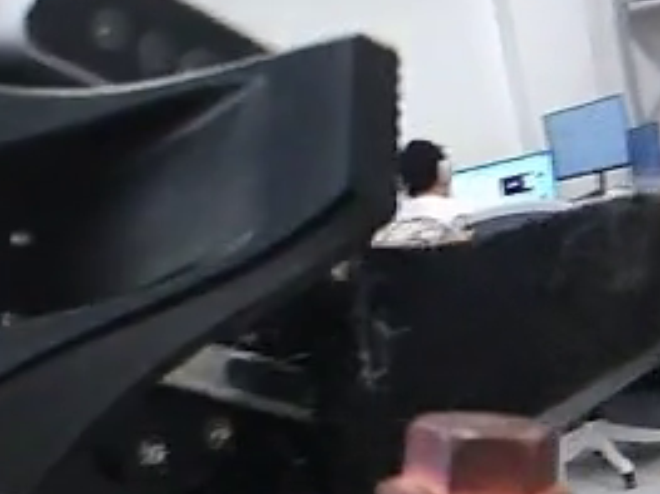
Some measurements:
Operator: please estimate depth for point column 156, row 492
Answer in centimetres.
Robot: 20.7 centimetres
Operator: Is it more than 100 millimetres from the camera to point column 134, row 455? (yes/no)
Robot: yes
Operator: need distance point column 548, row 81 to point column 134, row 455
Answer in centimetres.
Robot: 474.9 centimetres
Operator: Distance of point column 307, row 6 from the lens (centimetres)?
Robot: 460.3 centimetres
